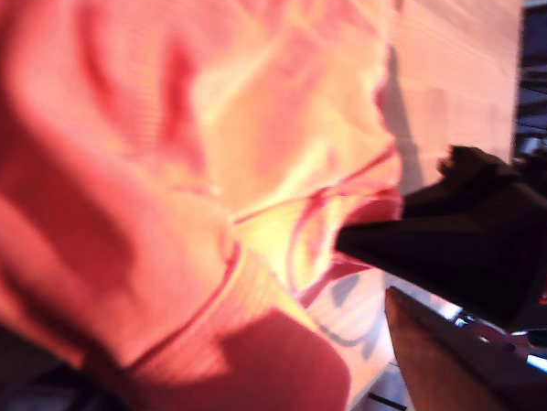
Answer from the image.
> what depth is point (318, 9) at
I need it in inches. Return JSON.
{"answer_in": 6.3}
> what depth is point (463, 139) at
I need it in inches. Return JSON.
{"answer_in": 13.3}
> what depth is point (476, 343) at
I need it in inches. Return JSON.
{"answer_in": 3.6}
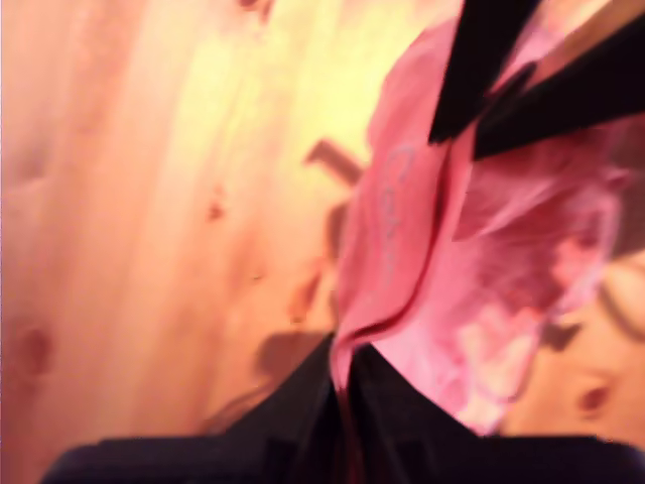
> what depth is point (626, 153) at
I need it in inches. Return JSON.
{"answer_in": 10.3}
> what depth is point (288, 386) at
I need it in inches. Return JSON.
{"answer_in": 3.9}
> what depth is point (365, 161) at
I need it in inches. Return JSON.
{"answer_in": 11.6}
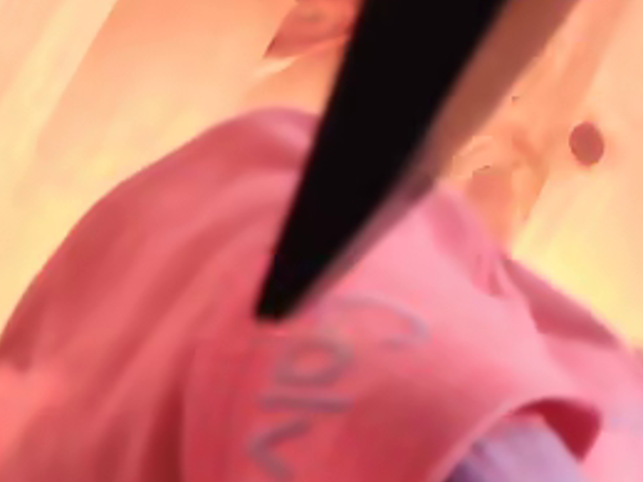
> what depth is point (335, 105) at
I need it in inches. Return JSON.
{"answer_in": 3.3}
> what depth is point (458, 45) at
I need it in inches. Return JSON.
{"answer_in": 3.1}
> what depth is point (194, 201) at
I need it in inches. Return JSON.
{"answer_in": 5.8}
